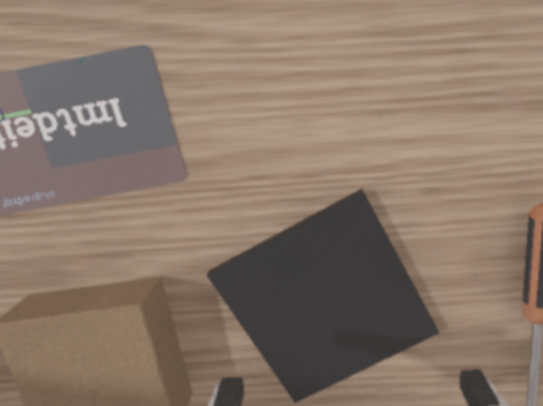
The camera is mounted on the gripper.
What lateral correction lines the TCP up with the box @ (97, 363)? Tell me briefly.
Looks like 10.1 cm left.

End effector frame, image vertical: up or down toward the card? Tell me briefly.
In the picture, up.

How far is it, along the gripper's heading, from the fingertips to the box @ (97, 363)? Tell me briefly.
2.3 cm forward.

Looking at this wrist-camera photo, should the end effector go up or down to be pointed right at the tile @ (325, 297)? Tell me briefly.
Should be up.

How much more must the gripper move forward for its fingers to be level with the screwdriver? Tell me briefly.
3.9 cm in the pointing direction.

